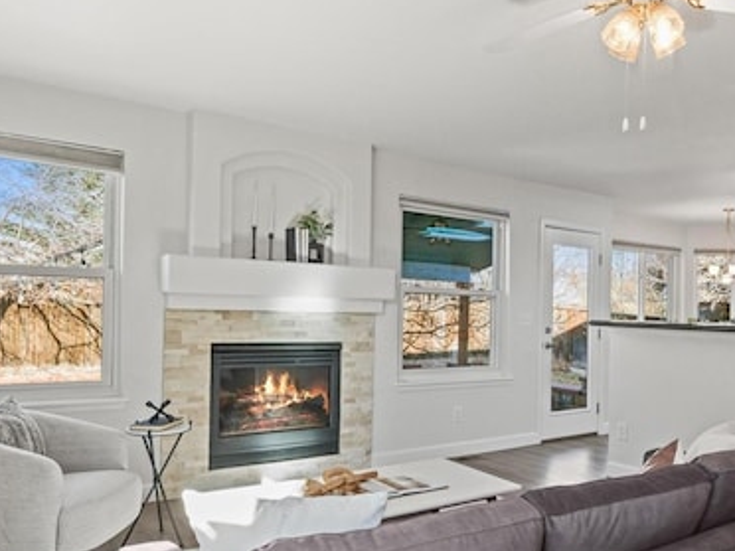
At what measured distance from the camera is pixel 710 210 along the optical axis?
6.97 meters

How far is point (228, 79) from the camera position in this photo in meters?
3.71

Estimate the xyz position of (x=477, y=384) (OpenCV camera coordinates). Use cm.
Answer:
(93, 92, 554)

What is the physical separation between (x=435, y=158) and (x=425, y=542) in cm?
431

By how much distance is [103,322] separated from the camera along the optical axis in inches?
164

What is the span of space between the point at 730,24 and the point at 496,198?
3.16m

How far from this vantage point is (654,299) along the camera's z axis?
7.88 m

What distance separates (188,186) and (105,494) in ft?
6.71

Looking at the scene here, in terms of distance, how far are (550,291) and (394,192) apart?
195cm

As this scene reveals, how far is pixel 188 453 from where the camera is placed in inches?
168

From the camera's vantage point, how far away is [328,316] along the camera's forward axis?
15.7ft

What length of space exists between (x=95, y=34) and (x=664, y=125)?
10.6ft

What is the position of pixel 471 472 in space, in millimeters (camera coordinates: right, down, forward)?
(529, 1004, 3315)

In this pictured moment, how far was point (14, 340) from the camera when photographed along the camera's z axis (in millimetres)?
3990

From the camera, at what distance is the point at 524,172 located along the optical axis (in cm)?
564

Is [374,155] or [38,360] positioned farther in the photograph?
[374,155]

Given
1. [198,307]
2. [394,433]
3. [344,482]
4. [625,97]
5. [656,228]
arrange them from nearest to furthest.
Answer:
1. [344,482]
2. [625,97]
3. [198,307]
4. [394,433]
5. [656,228]

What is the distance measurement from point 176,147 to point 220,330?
118 cm

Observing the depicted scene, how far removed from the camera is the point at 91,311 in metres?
4.18

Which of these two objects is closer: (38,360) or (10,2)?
(10,2)

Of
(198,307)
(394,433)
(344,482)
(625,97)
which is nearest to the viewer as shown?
(344,482)

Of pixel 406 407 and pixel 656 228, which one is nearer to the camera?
pixel 406 407

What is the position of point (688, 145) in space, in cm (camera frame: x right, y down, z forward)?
(228, -93, 453)
